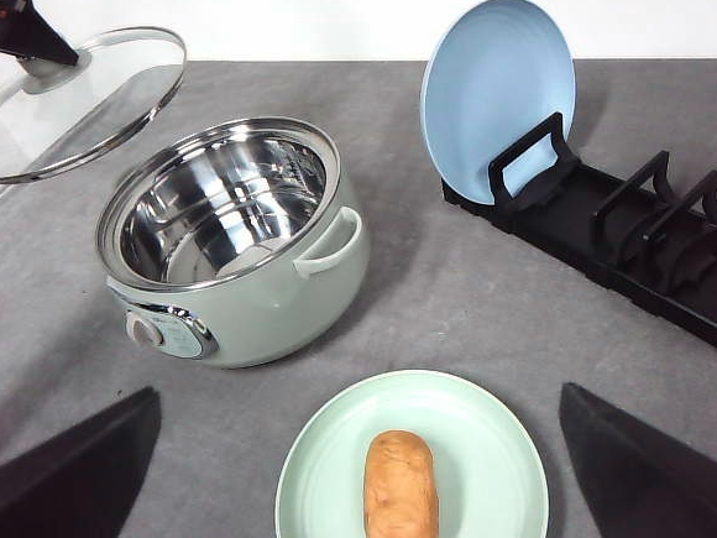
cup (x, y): no cup in this image
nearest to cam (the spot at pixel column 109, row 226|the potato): the potato
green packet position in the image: not found
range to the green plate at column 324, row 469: 17.9 inches
